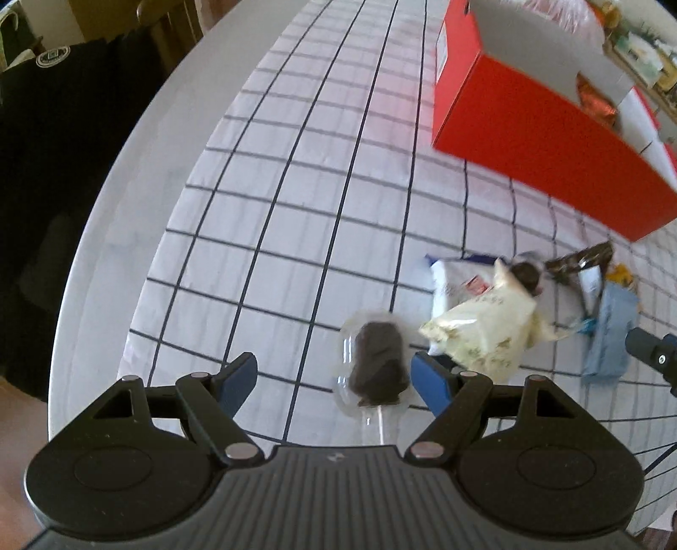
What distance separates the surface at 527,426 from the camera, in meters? Approximately 0.061 m
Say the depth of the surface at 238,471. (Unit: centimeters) Approximately 5.2 cm
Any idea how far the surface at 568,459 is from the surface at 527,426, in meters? Approximately 0.015 m
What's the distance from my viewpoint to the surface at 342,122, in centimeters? Approximately 24.2 cm
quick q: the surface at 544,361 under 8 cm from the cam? No
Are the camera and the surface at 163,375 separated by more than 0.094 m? Yes
